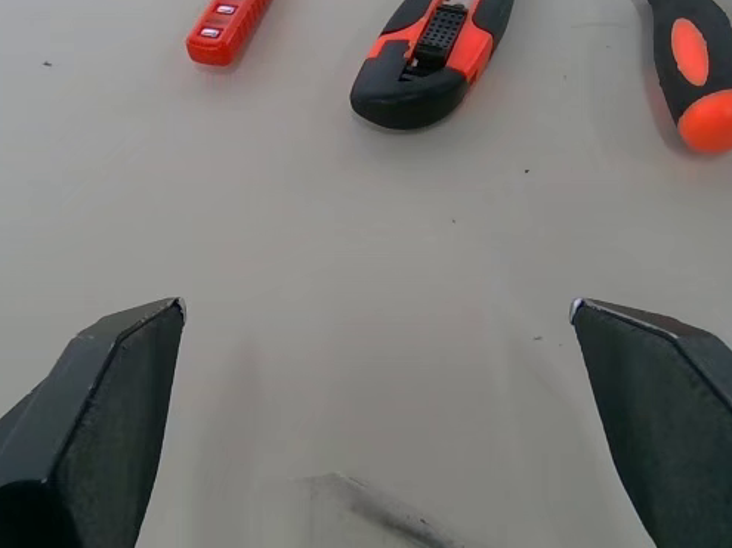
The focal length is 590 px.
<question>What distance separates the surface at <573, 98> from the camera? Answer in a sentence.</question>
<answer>Along the camera's viewing axis, the surface at <573, 98> is 20.4 centimeters out.</answer>
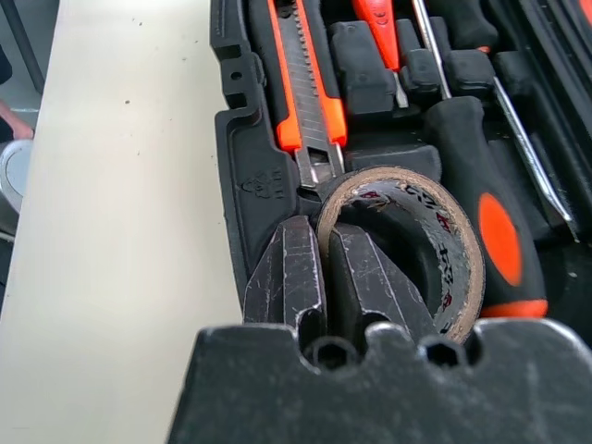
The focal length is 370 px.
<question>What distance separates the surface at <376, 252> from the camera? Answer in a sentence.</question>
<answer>Along the camera's viewing axis, the surface at <376, 252> is 8.0 centimeters out.</answer>
